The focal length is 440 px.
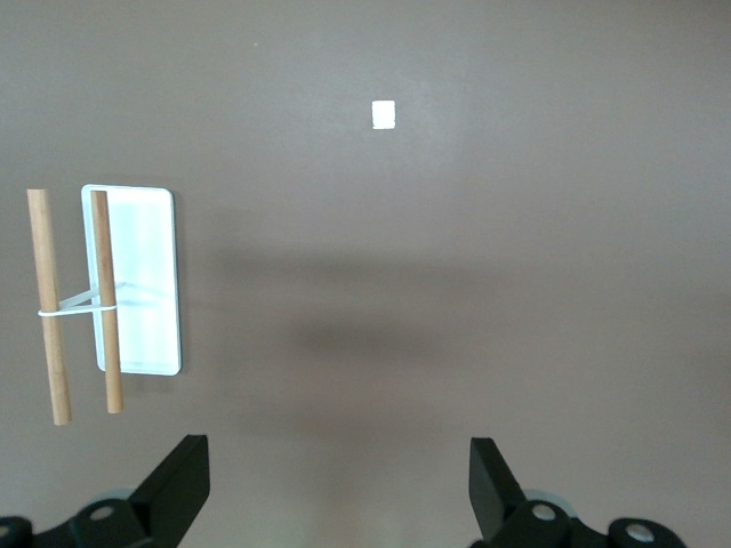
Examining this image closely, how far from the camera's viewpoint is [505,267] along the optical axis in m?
0.55

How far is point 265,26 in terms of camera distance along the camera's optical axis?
0.49 meters

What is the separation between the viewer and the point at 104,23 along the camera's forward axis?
491 millimetres

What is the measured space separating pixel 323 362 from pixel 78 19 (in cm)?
48.7

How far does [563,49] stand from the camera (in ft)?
1.62

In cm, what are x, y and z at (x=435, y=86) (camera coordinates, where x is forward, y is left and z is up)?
(50.4, -7.6, 22.0)

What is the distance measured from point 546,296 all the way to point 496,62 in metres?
0.29

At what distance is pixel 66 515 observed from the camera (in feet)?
2.09

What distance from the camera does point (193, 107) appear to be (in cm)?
51.0

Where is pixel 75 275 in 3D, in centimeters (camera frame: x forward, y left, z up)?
(55.5, 37.1, 0.4)

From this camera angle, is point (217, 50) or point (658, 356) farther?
point (658, 356)

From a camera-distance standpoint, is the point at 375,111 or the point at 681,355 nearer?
the point at 375,111

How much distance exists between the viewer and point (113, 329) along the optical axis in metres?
0.46

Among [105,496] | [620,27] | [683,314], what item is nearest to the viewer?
[620,27]

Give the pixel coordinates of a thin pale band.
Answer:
(74, 306)

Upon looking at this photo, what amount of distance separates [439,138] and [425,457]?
16.64 inches

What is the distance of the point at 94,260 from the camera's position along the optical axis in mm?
542

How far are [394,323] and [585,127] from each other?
0.33 metres
